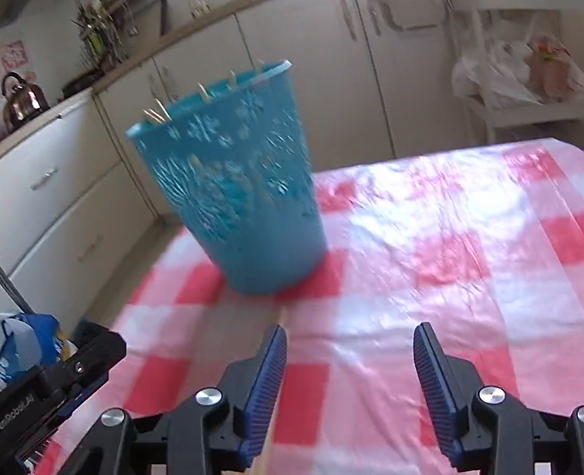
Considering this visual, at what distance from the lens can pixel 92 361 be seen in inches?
5.84

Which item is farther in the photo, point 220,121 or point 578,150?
point 578,150

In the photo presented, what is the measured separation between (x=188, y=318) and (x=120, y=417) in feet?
0.714

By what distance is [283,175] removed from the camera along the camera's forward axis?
22.0cm

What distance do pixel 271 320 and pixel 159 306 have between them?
13.4 cm

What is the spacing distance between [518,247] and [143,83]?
1.324 m

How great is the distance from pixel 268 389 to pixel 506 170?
1.022ft

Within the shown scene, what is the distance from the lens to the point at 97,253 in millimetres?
1204

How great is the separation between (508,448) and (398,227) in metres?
0.240

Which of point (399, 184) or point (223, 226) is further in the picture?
point (399, 184)

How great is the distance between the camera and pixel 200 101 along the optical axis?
0.903 feet

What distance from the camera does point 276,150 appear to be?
209 mm

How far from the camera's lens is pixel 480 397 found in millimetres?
67

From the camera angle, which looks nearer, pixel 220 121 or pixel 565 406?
pixel 565 406

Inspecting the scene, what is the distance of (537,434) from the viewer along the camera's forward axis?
0.176 feet

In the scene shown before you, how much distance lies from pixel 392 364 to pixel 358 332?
0.035 meters

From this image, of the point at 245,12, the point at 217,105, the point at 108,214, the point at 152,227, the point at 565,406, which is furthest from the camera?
the point at 152,227

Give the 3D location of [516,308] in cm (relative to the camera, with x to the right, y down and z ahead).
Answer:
(13.7, 4.4, 17.0)

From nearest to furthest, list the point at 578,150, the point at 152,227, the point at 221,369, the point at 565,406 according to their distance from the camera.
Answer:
the point at 565,406
the point at 221,369
the point at 578,150
the point at 152,227

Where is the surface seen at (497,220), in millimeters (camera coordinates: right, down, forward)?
(167, -16, 237)

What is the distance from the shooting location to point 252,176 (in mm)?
208

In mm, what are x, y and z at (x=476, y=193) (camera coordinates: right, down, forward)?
(168, -42, 273)

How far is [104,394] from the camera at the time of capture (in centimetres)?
23.7
